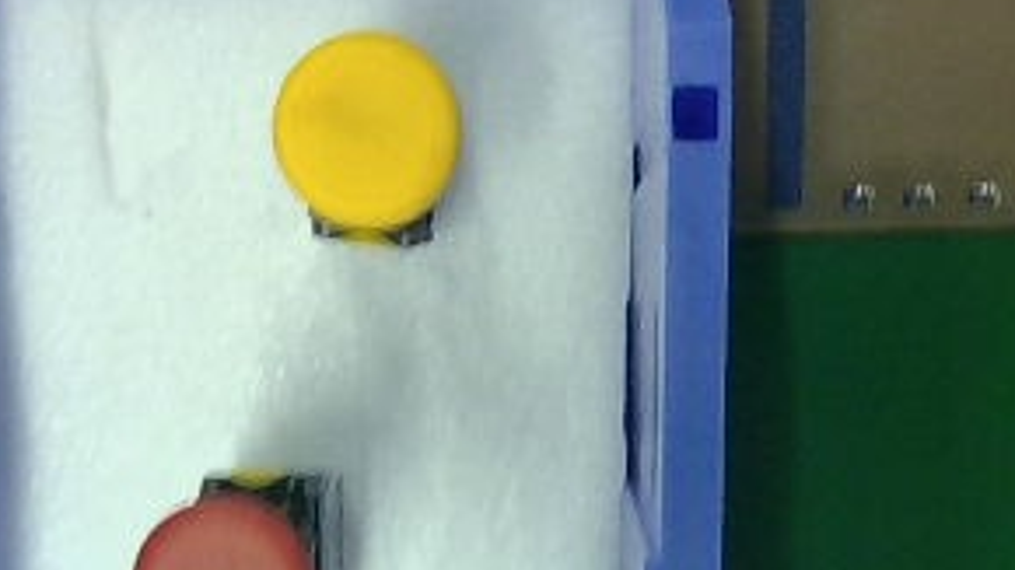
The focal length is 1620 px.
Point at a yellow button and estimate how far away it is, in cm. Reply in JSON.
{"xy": [365, 124], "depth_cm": 32.8}
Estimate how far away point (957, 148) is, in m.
0.430
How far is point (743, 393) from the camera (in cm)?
37.0
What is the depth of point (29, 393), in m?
0.413
